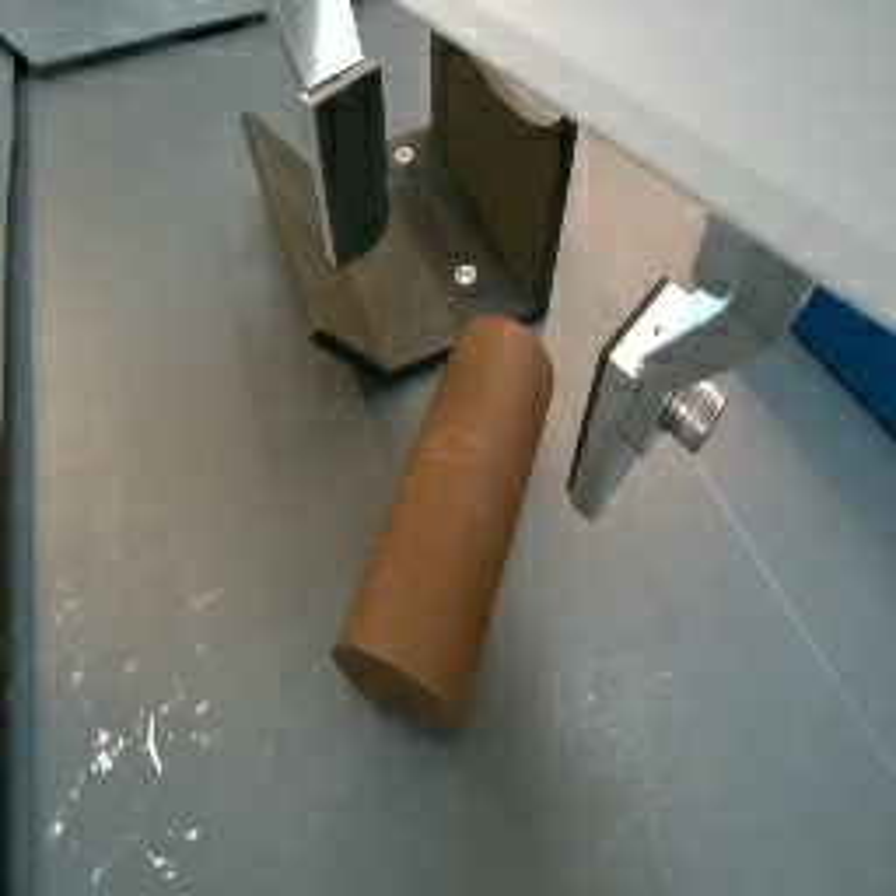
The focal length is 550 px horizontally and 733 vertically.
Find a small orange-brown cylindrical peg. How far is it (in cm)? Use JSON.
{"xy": [411, 635], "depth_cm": 14.5}
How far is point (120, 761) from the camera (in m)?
0.168
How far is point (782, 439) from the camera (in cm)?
21.9
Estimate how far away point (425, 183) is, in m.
0.281
